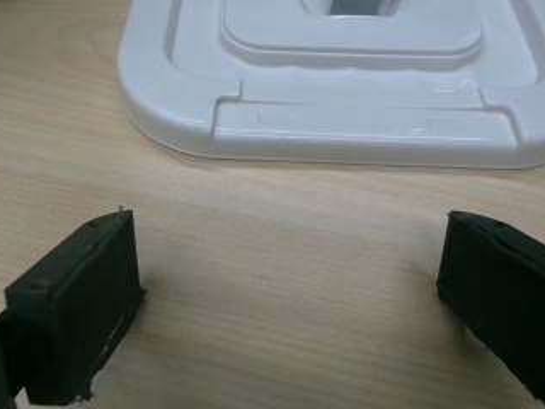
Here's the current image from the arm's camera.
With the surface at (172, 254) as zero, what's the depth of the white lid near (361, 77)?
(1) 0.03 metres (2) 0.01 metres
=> 1
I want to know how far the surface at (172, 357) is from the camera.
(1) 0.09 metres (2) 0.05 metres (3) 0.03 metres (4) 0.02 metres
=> 1
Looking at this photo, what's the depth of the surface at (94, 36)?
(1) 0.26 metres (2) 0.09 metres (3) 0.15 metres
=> 3
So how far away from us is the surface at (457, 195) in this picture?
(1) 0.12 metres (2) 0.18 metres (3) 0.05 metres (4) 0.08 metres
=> 1
